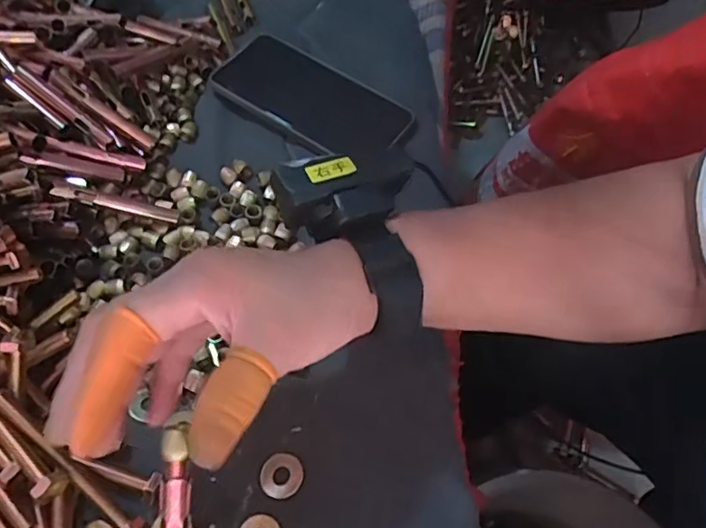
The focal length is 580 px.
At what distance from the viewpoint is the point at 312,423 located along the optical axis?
342 mm

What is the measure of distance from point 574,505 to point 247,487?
41.2 cm

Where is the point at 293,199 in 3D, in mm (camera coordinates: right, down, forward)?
(-29, -32, 286)

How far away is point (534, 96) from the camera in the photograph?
117.4cm

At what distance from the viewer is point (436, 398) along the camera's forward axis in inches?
14.07

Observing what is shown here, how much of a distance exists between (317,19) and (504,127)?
0.680 metres

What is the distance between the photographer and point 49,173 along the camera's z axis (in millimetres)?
398

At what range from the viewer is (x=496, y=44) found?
3.697 ft

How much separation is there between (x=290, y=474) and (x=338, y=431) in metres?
0.036

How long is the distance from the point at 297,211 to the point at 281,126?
191mm

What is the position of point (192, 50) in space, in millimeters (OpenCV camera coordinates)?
(-137, -183, 495)

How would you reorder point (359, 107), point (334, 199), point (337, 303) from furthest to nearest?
point (359, 107) > point (334, 199) > point (337, 303)

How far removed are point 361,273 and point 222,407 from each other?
8.8 cm

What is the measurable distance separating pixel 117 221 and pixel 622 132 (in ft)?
1.268

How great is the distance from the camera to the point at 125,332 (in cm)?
22.7

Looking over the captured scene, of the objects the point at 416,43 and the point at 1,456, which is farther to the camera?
the point at 416,43

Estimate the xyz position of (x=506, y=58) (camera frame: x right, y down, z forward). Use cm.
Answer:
(30.5, -40.9, 114.8)

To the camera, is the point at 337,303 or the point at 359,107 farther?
the point at 359,107

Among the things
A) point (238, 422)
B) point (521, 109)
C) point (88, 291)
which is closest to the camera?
point (238, 422)

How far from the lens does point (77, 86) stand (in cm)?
42.5

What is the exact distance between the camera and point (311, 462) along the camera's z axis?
33.2 centimetres

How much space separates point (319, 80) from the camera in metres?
0.500

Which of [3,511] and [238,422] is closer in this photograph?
[238,422]
